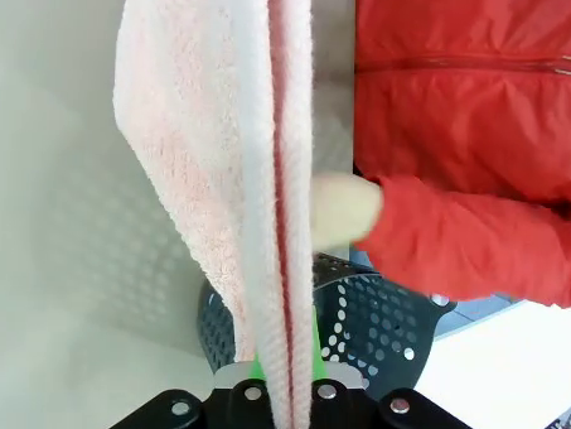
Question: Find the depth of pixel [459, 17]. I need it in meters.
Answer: 0.423 meters

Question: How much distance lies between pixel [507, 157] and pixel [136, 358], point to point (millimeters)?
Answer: 493 millimeters

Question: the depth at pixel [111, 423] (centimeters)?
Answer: 54.2 centimeters

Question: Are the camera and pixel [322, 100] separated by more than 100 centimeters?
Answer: no

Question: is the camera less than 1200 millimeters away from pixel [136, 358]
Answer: yes

